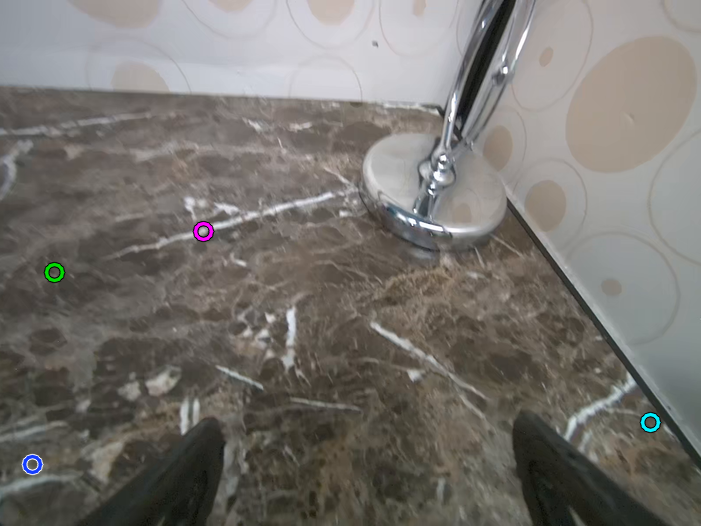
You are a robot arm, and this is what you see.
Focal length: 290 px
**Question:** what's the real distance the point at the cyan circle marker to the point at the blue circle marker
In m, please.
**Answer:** 0.345 m

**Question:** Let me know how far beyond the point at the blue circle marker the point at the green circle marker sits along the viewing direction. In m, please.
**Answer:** 0.056 m

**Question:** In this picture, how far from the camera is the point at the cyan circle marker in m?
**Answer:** 0.183 m

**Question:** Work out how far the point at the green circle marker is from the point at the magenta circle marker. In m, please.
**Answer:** 0.087 m

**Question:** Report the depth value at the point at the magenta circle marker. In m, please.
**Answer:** 0.232 m

